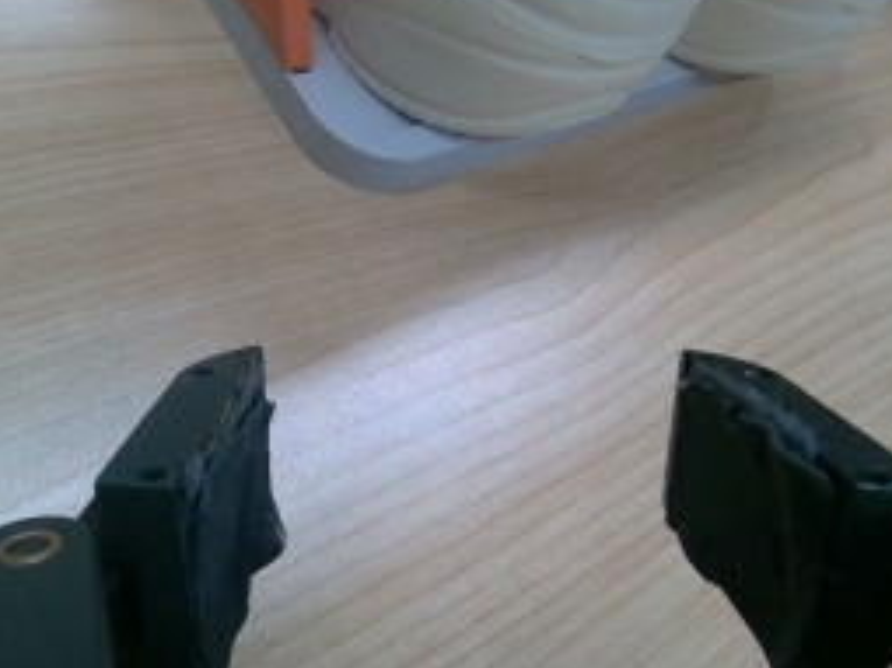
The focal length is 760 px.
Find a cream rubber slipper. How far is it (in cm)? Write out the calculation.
Pixel: (501, 54)
Opposite edges: (341, 55), (662, 55)
Apparent size = 662 - 341 = 321 px
Physical size: about 7.5 cm
Distance from the camera = focal length * physical size / apparent size = 760 * 7.5 / 321 = 17.8 cm
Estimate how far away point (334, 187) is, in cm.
18.3
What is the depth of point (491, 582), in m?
0.157
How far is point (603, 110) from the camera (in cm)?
18.7
